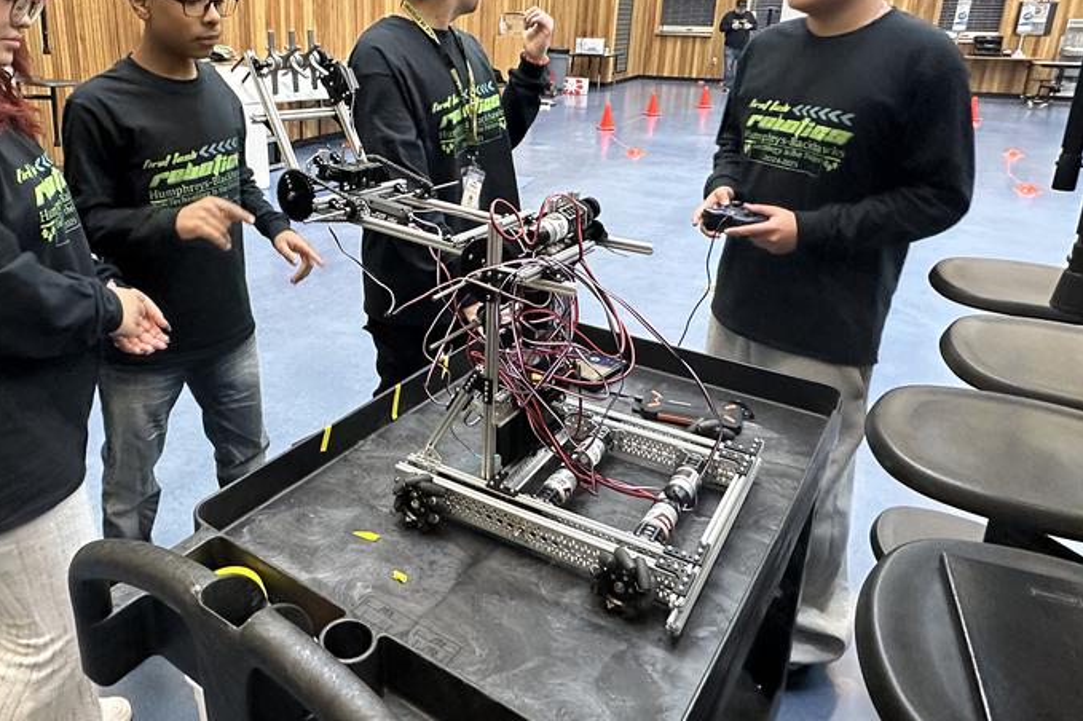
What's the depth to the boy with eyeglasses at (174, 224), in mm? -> 1729 millimetres.
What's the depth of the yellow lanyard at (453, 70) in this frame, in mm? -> 2188 millimetres.
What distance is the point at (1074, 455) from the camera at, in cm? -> 135.9 centimetres.
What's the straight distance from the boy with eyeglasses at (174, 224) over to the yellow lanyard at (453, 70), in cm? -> 80.5 centimetres.
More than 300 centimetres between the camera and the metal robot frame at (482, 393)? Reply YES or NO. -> NO.
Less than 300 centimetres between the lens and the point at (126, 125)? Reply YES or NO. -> YES.
